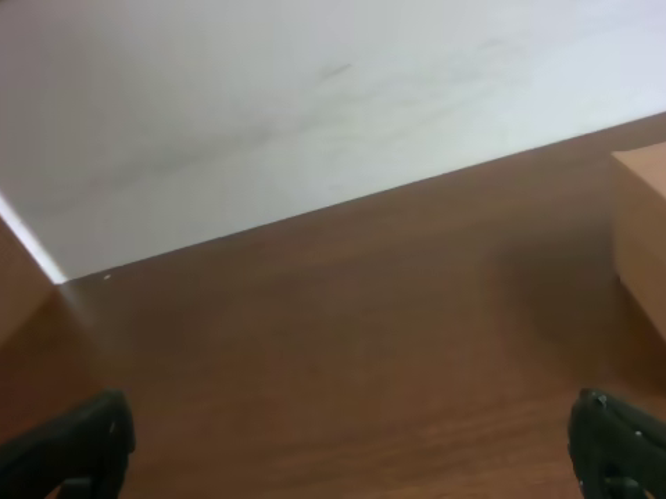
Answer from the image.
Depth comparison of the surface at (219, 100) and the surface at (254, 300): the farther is the surface at (219, 100).
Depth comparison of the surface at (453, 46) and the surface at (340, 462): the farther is the surface at (453, 46).
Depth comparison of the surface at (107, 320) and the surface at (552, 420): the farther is the surface at (107, 320).
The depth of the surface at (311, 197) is 640 mm.
